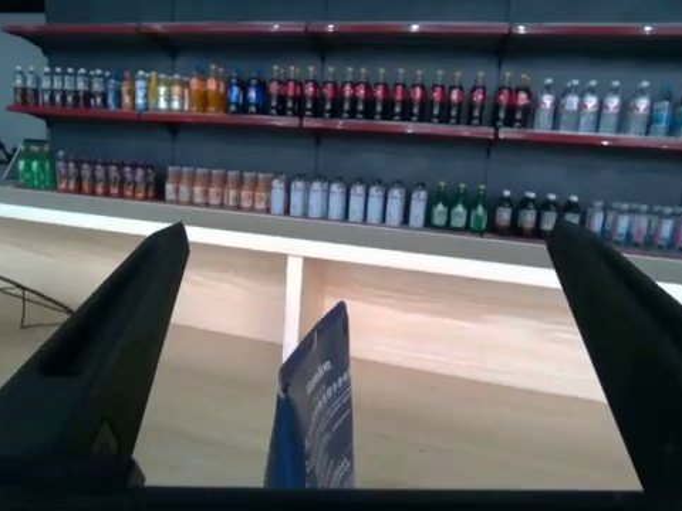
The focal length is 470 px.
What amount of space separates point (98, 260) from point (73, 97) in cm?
182.7

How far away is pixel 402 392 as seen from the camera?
1.815ft

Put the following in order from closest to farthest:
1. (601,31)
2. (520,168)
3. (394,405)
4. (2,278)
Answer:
1. (394,405)
2. (2,278)
3. (601,31)
4. (520,168)

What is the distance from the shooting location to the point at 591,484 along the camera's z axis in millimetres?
421

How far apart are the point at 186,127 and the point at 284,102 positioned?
62.2cm

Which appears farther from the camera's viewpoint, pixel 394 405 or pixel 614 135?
pixel 614 135

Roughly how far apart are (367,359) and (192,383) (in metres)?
0.224

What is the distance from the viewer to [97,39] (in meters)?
2.147

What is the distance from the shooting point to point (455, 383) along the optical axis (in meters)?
0.575

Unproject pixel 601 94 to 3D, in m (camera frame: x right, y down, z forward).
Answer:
(1.033, -0.640, 1.844)

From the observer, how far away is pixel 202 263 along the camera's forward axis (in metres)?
0.691

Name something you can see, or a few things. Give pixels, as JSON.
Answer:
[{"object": "tube", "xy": [316, 412]}]

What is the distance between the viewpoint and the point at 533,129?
1.816 metres

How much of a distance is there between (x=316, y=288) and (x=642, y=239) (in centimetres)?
171.4

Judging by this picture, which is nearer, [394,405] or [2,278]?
[394,405]

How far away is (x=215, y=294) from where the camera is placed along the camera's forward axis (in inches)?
27.39

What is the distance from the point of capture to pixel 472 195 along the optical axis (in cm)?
214.7

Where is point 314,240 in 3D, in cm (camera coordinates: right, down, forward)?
(-2.8, -1.5, 49.5)
